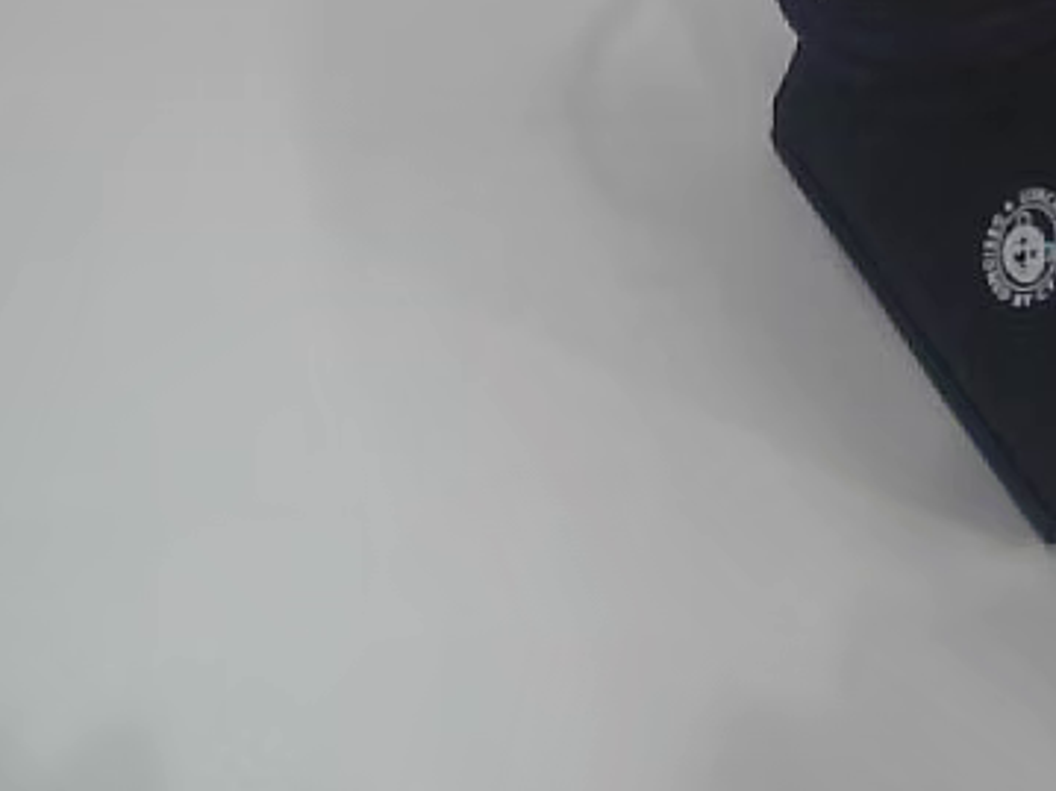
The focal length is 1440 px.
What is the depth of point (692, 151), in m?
0.559
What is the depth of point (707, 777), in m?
0.395
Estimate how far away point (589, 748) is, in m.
0.402
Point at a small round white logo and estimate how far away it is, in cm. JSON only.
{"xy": [1030, 236], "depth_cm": 42.0}
